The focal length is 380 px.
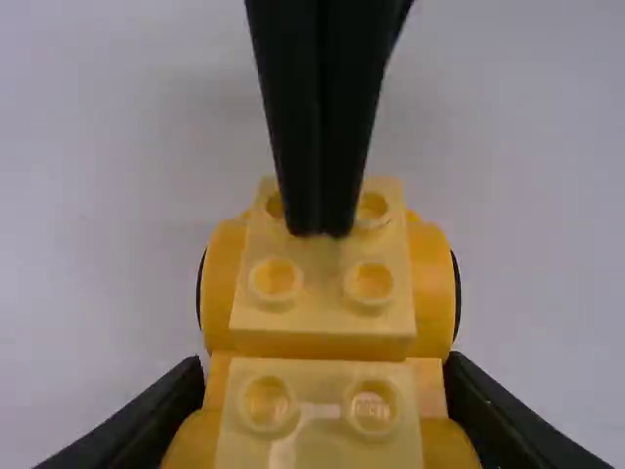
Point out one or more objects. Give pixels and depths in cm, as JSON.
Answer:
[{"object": "yellow vehicle", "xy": [322, 331], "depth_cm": 6.3}]

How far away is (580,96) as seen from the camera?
16.3cm

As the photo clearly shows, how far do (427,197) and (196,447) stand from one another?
0.105 metres

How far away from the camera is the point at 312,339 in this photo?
2.52 inches

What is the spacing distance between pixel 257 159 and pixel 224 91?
45mm

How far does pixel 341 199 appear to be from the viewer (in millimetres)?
61

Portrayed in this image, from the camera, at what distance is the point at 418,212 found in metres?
0.131

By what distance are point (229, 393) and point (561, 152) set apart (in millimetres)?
148

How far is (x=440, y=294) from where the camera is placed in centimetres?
8.0

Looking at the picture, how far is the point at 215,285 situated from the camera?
81 millimetres

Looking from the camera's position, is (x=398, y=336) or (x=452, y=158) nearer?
(x=398, y=336)

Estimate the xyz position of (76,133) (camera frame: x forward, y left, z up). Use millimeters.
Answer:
(154, 100, 43)

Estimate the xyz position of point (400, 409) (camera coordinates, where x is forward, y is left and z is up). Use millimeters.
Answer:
(60, -13, -27)

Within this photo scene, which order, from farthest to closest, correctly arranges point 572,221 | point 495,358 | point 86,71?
point 86,71
point 572,221
point 495,358

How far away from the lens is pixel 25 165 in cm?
14.5

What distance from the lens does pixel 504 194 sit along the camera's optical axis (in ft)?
0.443

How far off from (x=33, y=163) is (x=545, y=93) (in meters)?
0.212

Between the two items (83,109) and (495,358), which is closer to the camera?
(495,358)
